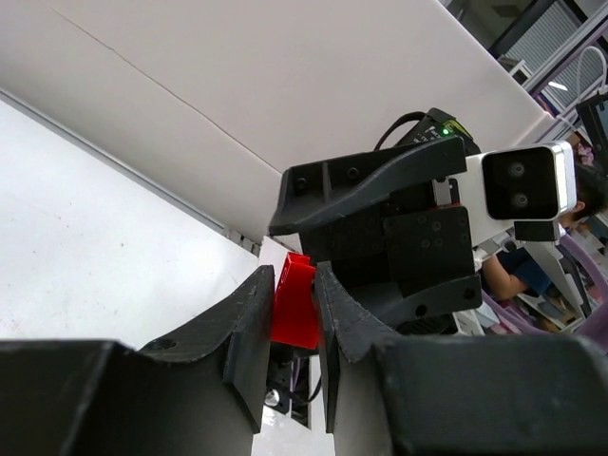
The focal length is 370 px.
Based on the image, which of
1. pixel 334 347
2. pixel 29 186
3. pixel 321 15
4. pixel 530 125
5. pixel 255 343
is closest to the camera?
pixel 334 347

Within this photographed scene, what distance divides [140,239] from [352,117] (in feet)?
1.426

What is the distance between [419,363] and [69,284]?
1.678ft

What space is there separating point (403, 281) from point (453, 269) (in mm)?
32

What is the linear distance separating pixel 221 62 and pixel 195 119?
0.380ft

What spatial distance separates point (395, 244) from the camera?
0.225 metres

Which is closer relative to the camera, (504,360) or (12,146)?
(504,360)

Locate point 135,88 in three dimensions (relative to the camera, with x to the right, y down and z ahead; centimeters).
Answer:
(-31.2, -26.4, 67.2)

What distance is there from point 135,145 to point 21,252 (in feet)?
1.127

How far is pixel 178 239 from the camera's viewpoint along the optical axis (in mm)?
635

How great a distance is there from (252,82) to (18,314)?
50.2 centimetres

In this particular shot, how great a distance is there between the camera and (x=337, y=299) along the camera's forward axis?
104 millimetres

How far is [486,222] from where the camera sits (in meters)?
0.232

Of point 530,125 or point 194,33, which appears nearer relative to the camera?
point 194,33

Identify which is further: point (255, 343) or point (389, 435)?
point (255, 343)

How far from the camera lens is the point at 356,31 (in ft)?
2.074

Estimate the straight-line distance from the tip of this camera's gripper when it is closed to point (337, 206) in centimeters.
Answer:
3.7

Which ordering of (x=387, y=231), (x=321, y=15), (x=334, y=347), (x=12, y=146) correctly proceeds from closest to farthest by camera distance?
(x=334, y=347), (x=387, y=231), (x=12, y=146), (x=321, y=15)

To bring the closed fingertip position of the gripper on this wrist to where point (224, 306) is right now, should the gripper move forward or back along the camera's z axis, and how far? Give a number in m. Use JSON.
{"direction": "back", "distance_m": 0.049}

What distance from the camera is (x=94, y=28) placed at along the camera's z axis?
2.051 feet

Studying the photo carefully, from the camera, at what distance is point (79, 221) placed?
0.523 metres

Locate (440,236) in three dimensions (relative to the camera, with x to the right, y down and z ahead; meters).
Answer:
(0.080, 0.002, 0.221)

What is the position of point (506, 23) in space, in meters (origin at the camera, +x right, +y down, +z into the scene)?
(1.733, -1.820, 3.183)

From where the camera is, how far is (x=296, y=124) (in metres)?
0.708

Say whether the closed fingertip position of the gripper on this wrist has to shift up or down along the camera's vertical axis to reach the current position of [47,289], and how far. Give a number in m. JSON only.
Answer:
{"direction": "down", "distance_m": 0.048}

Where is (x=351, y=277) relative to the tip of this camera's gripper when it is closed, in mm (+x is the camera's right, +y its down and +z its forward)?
(34, 12, 90)

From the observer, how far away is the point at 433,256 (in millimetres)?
223
